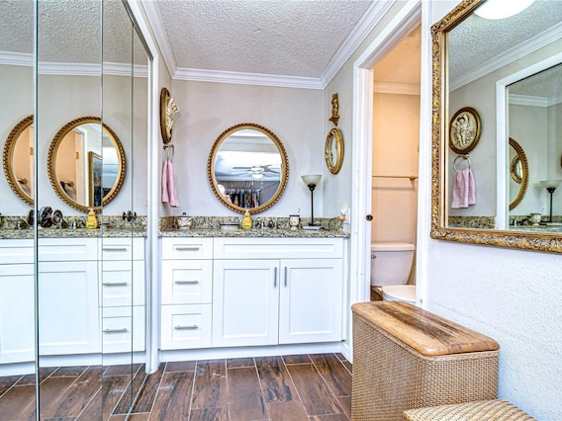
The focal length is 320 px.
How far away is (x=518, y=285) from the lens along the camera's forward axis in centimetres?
105

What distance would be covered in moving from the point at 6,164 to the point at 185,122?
2.36 m

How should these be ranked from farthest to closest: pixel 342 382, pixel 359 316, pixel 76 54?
pixel 342 382
pixel 359 316
pixel 76 54

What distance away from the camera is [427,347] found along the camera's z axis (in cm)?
101

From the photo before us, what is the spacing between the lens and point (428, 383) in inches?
39.2

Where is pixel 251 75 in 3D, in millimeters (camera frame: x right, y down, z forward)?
(-274, -1269, 3000)

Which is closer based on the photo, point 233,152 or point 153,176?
point 153,176

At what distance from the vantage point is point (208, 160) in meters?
3.01

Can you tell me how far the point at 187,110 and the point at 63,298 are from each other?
7.55ft

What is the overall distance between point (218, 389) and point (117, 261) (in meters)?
1.03

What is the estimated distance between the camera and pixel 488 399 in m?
1.06

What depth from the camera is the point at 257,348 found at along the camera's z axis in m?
2.44

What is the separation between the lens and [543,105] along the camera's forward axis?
1001 mm

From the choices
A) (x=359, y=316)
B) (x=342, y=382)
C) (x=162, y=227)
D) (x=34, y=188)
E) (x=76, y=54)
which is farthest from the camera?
(x=162, y=227)

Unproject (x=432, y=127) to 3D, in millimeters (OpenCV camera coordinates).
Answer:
(686, -374, 1443)

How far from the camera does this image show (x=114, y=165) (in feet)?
5.32

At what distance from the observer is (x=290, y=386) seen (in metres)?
2.02

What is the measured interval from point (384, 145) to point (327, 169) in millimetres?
691

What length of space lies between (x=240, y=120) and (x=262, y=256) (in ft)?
4.59

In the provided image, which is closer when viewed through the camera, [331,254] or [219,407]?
[219,407]

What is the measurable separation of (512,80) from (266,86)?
2.30m

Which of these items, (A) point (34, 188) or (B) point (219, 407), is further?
(B) point (219, 407)

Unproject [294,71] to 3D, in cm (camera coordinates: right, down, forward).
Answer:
(12, -128, 293)
